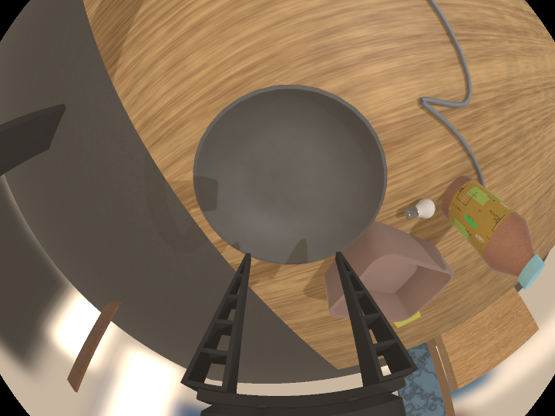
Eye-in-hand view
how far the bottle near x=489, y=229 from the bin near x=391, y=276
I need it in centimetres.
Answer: 15.8 cm
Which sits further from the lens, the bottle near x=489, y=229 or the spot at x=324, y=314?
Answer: the spot at x=324, y=314
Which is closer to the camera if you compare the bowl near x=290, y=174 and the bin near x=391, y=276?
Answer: the bowl
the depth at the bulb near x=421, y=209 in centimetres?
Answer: 17.2 cm
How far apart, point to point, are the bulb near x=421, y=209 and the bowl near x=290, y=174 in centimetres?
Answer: 14.2 cm
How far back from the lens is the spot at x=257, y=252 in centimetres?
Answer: 18.9 cm
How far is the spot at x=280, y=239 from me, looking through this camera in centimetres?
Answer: 19.8 cm
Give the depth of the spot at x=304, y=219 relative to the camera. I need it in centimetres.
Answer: 19.7 cm
